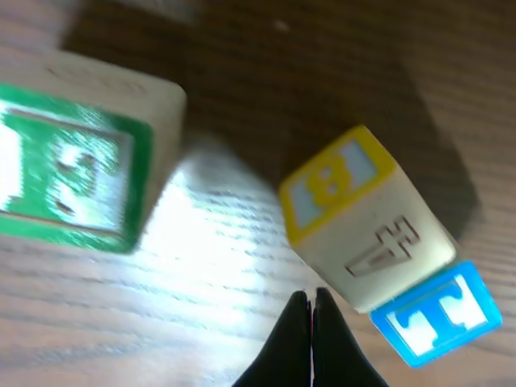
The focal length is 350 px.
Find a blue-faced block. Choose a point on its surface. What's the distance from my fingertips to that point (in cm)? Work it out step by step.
Where the fingertips would meet: at (304, 320), depth ≈ 9.5 cm
Blue-faced block: at (436, 312), depth ≈ 9.4 cm
Ahead = object depth - fingertip depth = 9.4 - 9.5 = -0.1 cm
Right of the fingertips ≈ 3.6 cm
Down from the fingertips ≈ -0.2 cm
Total distance = √(ahead² + right² + down²) = √((-0.1)² + 3.6² + (-0.2)²) = 3.6 cm
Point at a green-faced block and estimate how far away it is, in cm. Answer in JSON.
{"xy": [57, 161], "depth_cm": 6.1}
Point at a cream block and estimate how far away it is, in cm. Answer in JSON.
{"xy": [388, 247], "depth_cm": 8.2}
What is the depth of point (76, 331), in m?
0.12
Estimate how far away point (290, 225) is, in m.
0.09
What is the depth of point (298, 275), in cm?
12.1
